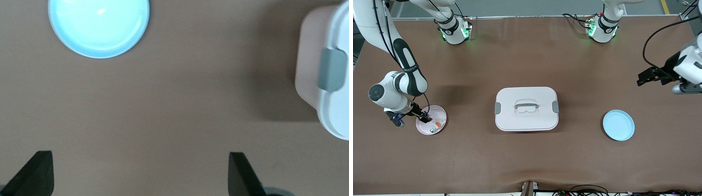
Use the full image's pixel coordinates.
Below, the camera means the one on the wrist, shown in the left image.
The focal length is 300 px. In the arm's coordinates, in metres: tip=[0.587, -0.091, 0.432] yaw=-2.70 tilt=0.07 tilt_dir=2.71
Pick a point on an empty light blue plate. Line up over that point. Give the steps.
Empty light blue plate: at (99, 8)
Spot straight below the gripper: (144, 56)
Gap right in the image ≈ -0.082 m
Gap up in the image ≈ 0.096 m
Image right, in the arm's axes = (cos(yaw), sin(yaw)) = (cos(-2.70), sin(-2.70)) = (-0.904, -0.427)
Image up, in the arm's axes = (-sin(yaw), cos(yaw)) = (0.427, -0.904)
Move = gap right × image right + gap up × image up = -0.082 × (-0.904, -0.427) + 0.096 × (0.427, -0.904) = (0.115, -0.052) m
Goal = tip + move = (0.587, -0.091) + (0.115, -0.052) = (0.702, -0.143) m
Length of the move = √(0.115² + (-0.052)²) = 0.126 m
Lined up to begin with (within 0.02 m)? 0.126 ≥ 0.02, so no
